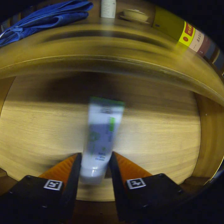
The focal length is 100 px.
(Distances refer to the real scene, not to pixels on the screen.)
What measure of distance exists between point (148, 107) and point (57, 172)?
0.171 m

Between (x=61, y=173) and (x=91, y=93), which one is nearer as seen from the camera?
(x=61, y=173)

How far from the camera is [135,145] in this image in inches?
6.20

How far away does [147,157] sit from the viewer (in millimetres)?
157

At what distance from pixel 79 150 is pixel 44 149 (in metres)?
0.063

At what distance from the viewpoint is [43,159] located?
132 millimetres

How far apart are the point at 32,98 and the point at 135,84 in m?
0.189

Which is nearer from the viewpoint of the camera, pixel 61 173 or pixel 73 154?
pixel 61 173

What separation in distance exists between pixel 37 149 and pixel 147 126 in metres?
0.198

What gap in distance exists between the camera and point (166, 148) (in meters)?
0.165

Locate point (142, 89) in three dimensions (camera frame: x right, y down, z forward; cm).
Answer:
(5.5, -4.5, 17.3)

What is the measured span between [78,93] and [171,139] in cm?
19.6

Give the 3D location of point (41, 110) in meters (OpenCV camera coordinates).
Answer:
(-0.119, -0.005, 0.144)

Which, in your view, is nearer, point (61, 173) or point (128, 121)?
point (61, 173)

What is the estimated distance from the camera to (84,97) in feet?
0.512

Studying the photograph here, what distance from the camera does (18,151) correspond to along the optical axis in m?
0.124

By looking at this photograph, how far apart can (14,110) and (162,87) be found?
30.2cm

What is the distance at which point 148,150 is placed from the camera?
6.27 inches

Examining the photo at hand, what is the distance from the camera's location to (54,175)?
0.070 m

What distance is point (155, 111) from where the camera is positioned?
0.557 feet

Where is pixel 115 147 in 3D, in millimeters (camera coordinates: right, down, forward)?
(7, 63, 153)
